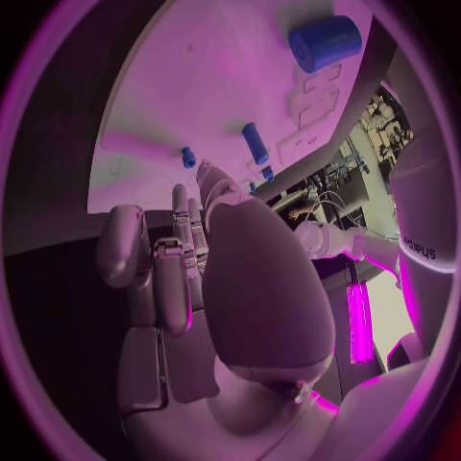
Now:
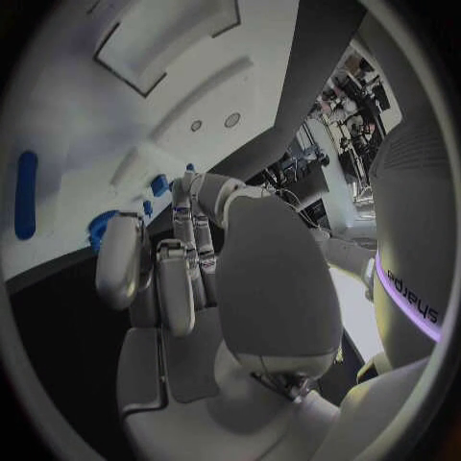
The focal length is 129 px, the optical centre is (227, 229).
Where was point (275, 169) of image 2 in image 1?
[320, 174]
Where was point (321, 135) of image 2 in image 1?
[361, 143]
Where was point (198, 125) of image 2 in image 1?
[298, 141]
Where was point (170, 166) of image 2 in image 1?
[275, 161]
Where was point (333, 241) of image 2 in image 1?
[371, 239]
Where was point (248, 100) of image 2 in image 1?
[321, 130]
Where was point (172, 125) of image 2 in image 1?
[290, 139]
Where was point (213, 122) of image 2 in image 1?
[304, 140]
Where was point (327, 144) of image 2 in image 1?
[367, 151]
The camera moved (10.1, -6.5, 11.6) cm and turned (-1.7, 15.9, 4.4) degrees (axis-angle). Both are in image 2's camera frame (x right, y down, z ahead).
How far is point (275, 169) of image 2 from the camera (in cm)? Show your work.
Same point in image 1: (320, 174)
Lens distortion: too large to triangulate
Depth ≈ 66.5 cm
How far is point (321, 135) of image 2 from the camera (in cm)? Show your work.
Same point in image 1: (361, 143)
Lens distortion: too large to triangulate
Depth ≈ 210.2 cm
